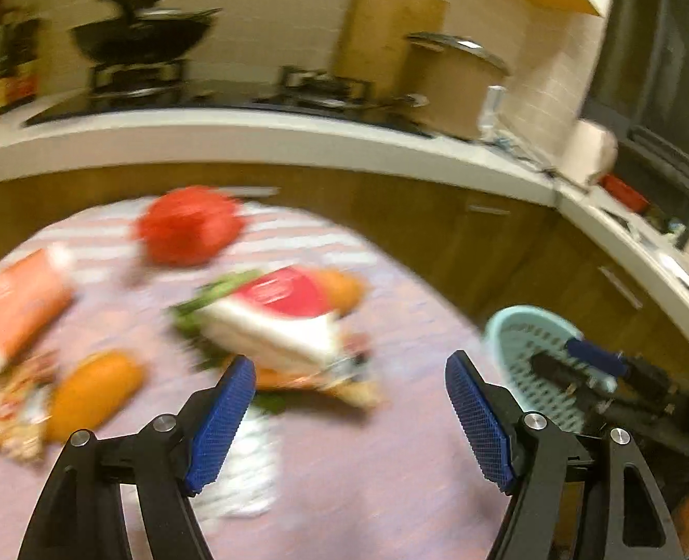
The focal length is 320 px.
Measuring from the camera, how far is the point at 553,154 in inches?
41.97

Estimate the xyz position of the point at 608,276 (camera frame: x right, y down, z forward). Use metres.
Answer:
(0.593, -0.006, 0.538)

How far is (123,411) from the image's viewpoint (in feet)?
0.539

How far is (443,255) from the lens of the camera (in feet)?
2.128

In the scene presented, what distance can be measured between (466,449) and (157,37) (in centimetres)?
69.4

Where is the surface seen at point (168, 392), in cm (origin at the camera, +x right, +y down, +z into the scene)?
(-12.3, 7.8, 18.9)

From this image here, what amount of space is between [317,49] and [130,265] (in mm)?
837

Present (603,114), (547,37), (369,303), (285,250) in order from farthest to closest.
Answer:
(603,114) > (547,37) > (285,250) > (369,303)

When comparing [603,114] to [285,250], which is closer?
[285,250]

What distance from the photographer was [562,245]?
65.8cm

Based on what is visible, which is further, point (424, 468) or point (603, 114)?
point (603, 114)

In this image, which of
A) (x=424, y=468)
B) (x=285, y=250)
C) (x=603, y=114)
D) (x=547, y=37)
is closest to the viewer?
(x=424, y=468)

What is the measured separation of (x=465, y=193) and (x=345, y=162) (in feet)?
0.844

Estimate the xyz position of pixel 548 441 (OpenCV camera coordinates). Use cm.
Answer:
(5.2, 4.2, 6.2)

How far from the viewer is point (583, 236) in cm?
59.8

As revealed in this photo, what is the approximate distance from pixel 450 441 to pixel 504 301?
0.734 m

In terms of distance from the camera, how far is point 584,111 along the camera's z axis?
3.152 ft

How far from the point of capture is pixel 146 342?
8.30 inches

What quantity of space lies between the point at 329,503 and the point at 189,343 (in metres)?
0.154

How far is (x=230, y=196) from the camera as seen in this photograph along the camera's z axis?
0.398 m

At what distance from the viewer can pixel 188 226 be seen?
25.4 cm

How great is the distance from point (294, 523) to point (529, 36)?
1.557 m

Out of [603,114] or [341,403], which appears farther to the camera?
[603,114]
